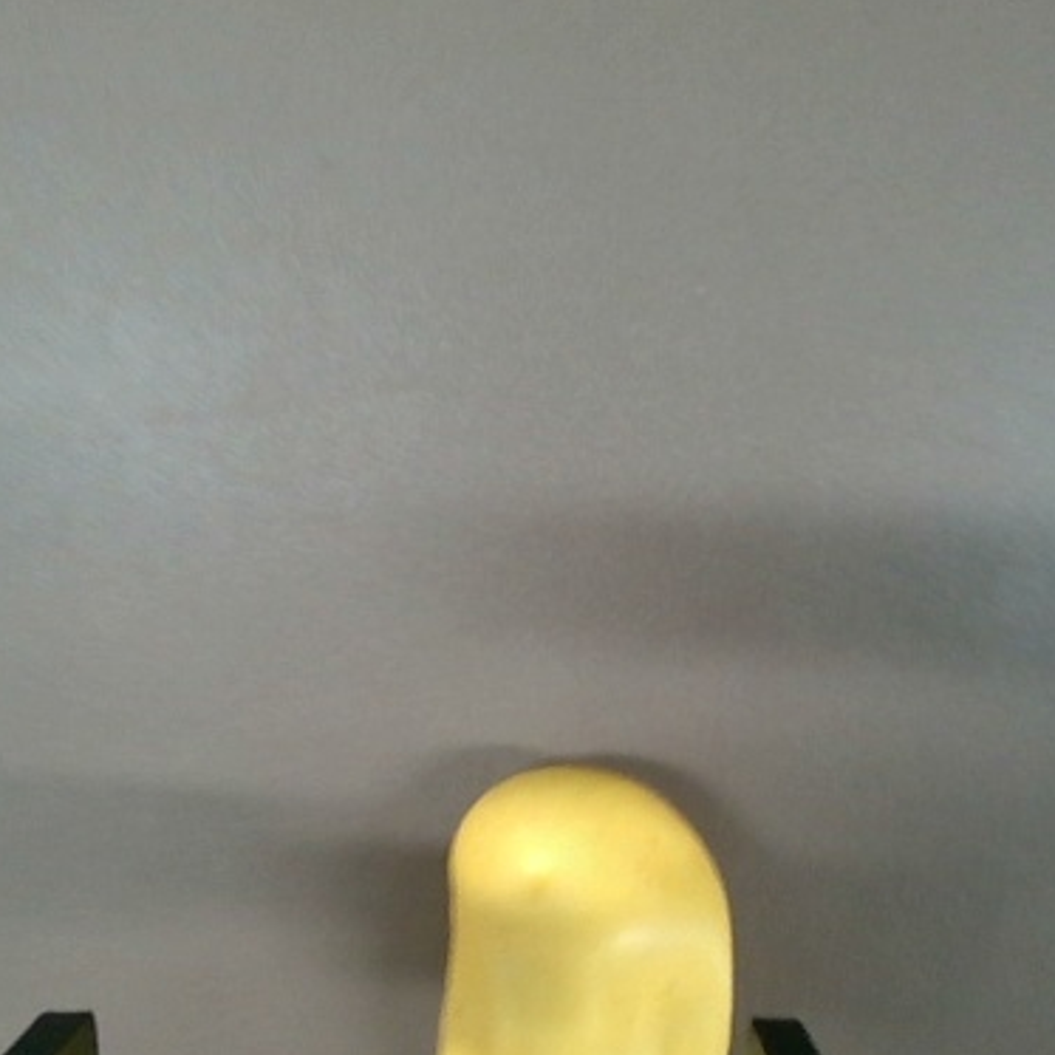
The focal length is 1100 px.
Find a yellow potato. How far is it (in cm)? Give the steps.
Location: (586, 1008)
Edge pixels: (447, 986), (730, 1005)
Span in the image = √((730 − 447)² + (1005 − 986)²) = 284 px
Real span ≈ 5.1 cm
Depth = focal length × real span ÷ span in the image = 1100 × 5.1 ÷ 284 = 19.8 cm
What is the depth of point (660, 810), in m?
0.201
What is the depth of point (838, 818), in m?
0.234
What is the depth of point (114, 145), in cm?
22.3
